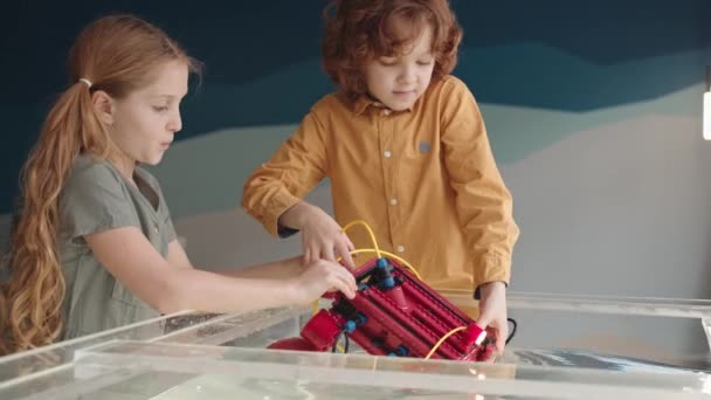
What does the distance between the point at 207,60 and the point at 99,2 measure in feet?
2.30

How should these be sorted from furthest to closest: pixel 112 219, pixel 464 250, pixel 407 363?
pixel 464 250 → pixel 112 219 → pixel 407 363

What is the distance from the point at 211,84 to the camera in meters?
4.17

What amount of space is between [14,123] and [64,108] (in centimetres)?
340

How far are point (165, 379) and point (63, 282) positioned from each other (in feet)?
1.84

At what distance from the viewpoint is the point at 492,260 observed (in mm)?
1496

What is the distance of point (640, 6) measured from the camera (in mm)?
3615

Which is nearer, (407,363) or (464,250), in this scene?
(407,363)

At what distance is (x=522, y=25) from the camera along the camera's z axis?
3738 mm

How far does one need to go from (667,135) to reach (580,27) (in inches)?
23.6

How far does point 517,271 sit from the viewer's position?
375cm

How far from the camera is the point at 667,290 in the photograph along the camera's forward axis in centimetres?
358

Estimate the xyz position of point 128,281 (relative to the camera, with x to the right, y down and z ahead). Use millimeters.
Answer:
(-333, 119, 1223)

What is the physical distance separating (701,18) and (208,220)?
2432 mm

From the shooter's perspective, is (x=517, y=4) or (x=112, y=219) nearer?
(x=112, y=219)

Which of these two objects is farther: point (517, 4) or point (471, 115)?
point (517, 4)

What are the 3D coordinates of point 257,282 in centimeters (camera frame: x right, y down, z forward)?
(-14, 12, 124)

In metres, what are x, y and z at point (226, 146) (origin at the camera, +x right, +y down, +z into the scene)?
(-0.63, -0.26, 4.10)

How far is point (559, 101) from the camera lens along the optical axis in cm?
370

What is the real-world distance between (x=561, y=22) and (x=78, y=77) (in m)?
2.68

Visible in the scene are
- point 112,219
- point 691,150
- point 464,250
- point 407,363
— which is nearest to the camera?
point 407,363

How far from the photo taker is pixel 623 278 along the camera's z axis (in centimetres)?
364

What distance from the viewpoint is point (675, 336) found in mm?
1336
